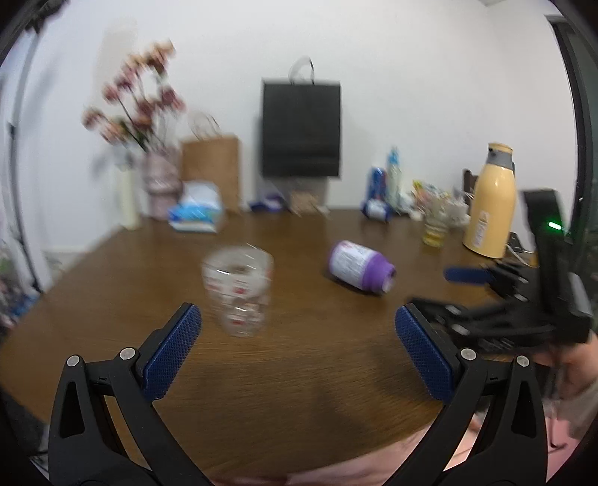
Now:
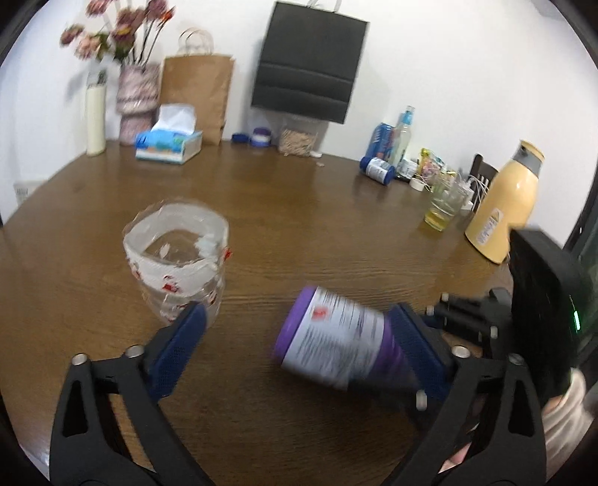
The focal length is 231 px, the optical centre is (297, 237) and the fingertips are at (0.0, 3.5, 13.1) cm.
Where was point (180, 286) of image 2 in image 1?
[248, 288]
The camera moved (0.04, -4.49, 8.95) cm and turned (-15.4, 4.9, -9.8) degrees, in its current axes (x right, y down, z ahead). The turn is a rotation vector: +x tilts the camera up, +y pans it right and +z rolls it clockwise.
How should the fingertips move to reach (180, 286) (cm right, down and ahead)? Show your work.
In image 1: (248, 288)
Lens distortion: large, but it mostly cancels out here
Corrected for the turn = (248, 288) rotated by (15.4, -4.9, 9.8) degrees = (225, 215)
Parallax in y = 215 - 286 = -71 px
Pixels from centre = 215 - 237 = -22 px
Depth = (focal length * move down - pixels from centre * move ahead) / parallax = (231 * (-4.49) - (-22) * 8.95) / (-71) = (-1037.19 - (-196.9)) / (-71) = -840.29 / (-71) = 11.8 cm
Right of the camera ≈ -6.6 cm
Down from the camera ≈ 2.8 cm
From the fingertips = (right, down, depth) - fingertips = (-6.6, 2.8, 11.8) - (0.0, 3.5, 13.1) = (-6.6, -0.7, -1.3) cm
Would closing now pinch that exact spot? no
